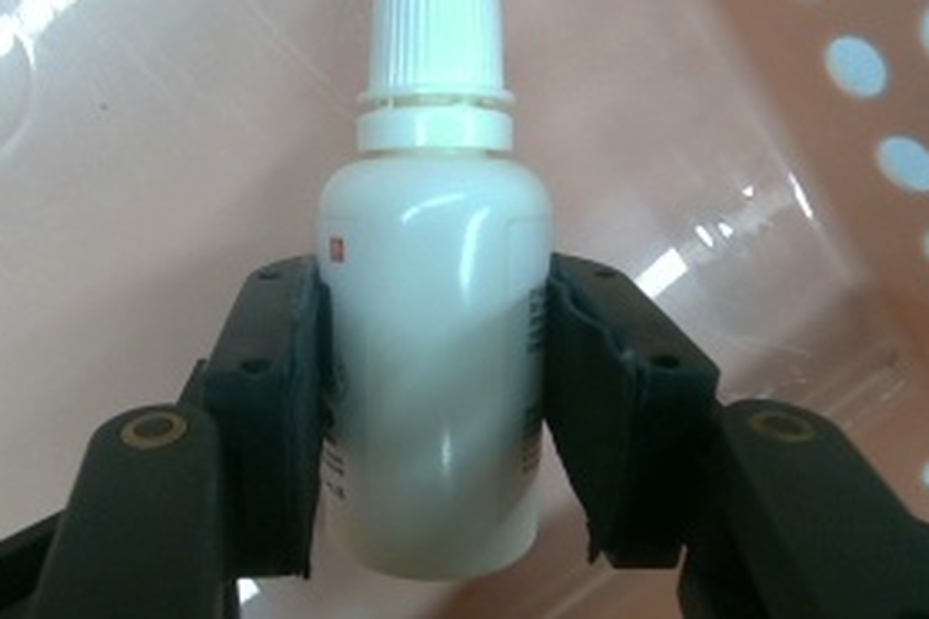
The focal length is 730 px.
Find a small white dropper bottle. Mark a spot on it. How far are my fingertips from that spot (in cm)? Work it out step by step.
Where the fingertips would meet: pixel (425, 332), depth: about 10.8 cm
Small white dropper bottle: pixel (434, 211), depth: about 9.2 cm
Forward = object depth - fingertip depth = 9.2 - 10.8 = -1.6 cm
Right of the fingertips: about 0.0 cm
Down from the fingertips: about -1.5 cm
Total distance = sqrt(forward^2 + right^2 + down^2) = sqrt((-1.6)^2 + 0.0^2 + (-1.5)^2) = 2.2 cm
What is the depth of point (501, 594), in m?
0.128
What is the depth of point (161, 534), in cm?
6.2
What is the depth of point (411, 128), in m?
0.094
